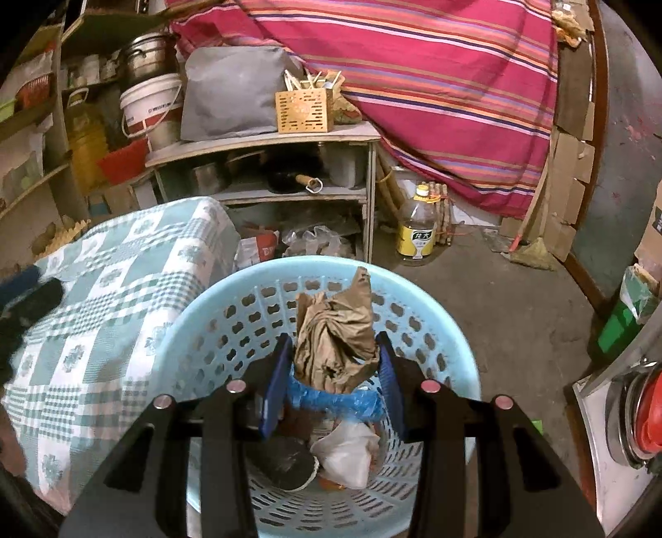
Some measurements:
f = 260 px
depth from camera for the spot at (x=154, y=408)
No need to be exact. 6 centimetres
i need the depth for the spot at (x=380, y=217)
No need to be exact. 112 centimetres
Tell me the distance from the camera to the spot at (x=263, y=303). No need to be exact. 26 centimetres
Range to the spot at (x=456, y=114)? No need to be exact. 82 centimetres
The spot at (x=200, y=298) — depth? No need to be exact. 21 centimetres
